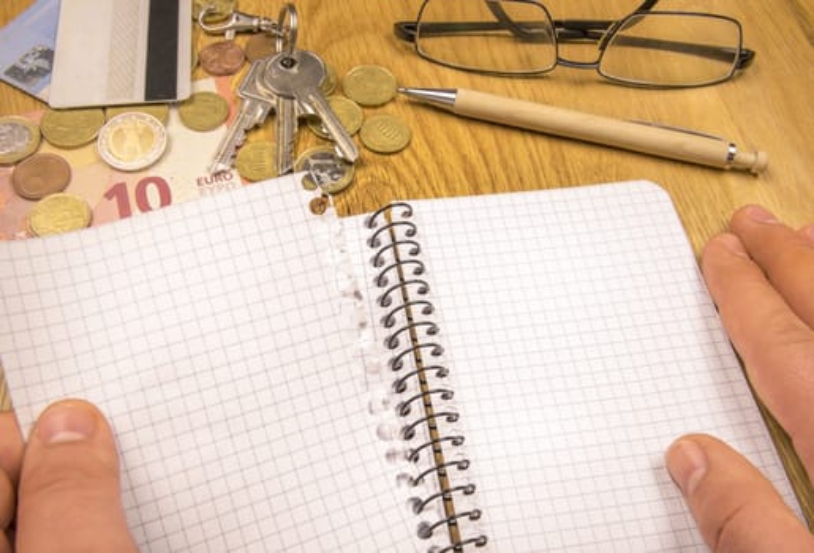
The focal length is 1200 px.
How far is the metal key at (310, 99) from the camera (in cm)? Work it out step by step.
Endpoints: (303, 50), (347, 161)
Real size ≈ 4.7 cm
Size in the image = sqrt((347 - 303)^2 + (161 - 50)^2) = 119 px
Distance from the camera = focal length * real size / size in the image = 1200 * 4.7 / 119 = 47.4 cm
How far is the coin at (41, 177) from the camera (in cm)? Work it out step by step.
Endpoints: (10, 176), (71, 176)
Real size ≈ 2.3 cm
Size in the image = 71 - 10 = 61 px
Distance from the camera = focal length * real size / size in the image = 1200 * 2.3 / 61 = 45.2 cm
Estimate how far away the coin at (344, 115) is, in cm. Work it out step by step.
Endpoints: (352, 100), (319, 137)
Real size ≈ 2.0 cm
Size in the image = sqrt((352 - 319)^2 + (137 - 100)^2) = 50 px
Distance from the camera = focal length * real size / size in the image = 1200 * 2.0 / 50 = 48.0 cm
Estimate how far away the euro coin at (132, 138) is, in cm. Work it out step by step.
Endpoints: (96, 142), (168, 142)
Real size ≈ 2.8 cm
Size in the image = 168 - 96 = 72 px
Distance from the camera = focal length * real size / size in the image = 1200 * 2.8 / 72 = 46.7 cm
